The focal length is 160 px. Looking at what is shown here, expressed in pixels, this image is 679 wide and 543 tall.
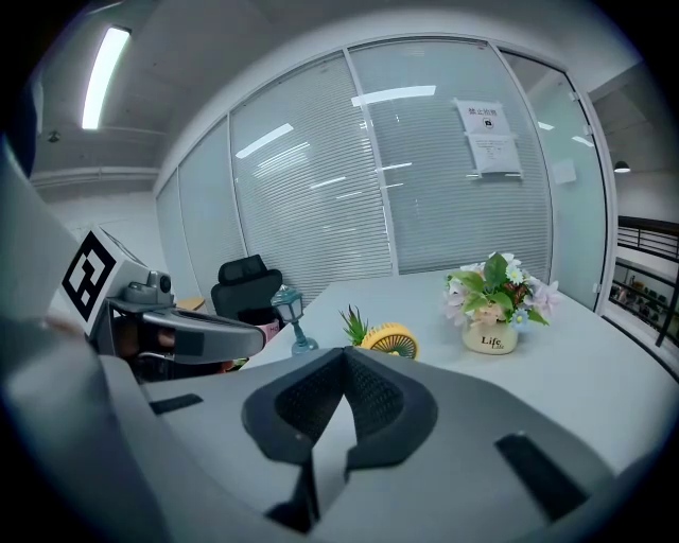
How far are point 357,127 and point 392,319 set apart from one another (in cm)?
101.2

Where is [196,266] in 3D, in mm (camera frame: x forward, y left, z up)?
(1459, 1666, 37)

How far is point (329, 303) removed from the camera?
682mm

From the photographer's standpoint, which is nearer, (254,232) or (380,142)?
(380,142)

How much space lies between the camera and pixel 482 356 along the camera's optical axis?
0.24 metres

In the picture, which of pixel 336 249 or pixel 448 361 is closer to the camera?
pixel 448 361

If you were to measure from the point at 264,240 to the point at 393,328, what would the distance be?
3.737ft

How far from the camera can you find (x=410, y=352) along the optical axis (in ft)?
0.64

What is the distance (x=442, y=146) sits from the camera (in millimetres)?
648

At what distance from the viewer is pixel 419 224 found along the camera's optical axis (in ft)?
2.61

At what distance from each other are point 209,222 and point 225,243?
317mm

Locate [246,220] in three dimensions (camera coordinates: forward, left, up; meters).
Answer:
(1.099, 0.740, 0.385)

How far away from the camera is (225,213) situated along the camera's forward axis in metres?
1.14

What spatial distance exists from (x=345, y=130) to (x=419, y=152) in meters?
0.44

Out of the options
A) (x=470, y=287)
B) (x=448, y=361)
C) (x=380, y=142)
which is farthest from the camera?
(x=380, y=142)

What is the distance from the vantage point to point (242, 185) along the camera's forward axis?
1038 millimetres

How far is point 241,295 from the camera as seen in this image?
0.95 meters

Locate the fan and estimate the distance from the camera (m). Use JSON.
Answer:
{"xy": [389, 343], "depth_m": 0.189}
